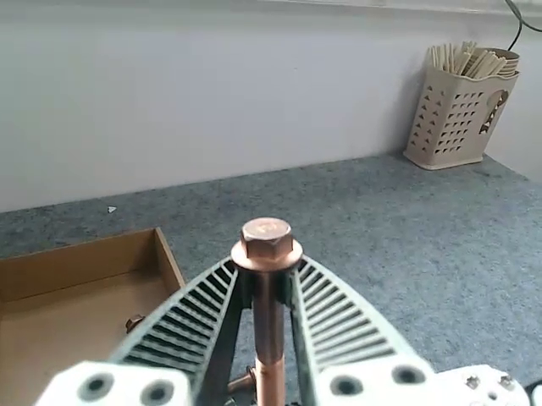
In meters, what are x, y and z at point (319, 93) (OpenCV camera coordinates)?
(0.069, -0.156, 0.547)

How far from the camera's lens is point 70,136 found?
0.433 metres

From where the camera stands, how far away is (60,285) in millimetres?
356

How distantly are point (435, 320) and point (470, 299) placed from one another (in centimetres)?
5.8

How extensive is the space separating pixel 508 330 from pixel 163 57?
1.503 ft

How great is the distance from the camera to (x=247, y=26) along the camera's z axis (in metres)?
0.449

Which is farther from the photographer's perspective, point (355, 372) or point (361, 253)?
point (361, 253)

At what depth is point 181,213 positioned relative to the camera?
0.479m

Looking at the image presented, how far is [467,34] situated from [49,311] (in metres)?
0.675

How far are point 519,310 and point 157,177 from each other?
0.448 m

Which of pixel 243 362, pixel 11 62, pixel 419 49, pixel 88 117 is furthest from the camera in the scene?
pixel 419 49

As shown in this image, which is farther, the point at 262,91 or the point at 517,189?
the point at 517,189

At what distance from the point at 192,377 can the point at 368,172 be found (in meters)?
0.572

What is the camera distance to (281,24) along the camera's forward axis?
0.465 meters

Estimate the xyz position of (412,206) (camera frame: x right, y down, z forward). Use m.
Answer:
(0.202, 0.006, 0.545)

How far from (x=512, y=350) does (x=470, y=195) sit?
0.934 ft

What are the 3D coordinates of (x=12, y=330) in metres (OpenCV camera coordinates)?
(-0.216, 0.107, 0.319)

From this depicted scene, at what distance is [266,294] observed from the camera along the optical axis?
119mm

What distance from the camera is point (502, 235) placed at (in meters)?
0.507

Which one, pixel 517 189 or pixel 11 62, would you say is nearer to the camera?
pixel 11 62

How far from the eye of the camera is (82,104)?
41.9 centimetres

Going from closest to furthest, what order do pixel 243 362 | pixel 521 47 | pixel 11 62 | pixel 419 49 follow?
pixel 243 362 → pixel 11 62 → pixel 419 49 → pixel 521 47

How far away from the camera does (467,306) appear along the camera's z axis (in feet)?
1.302
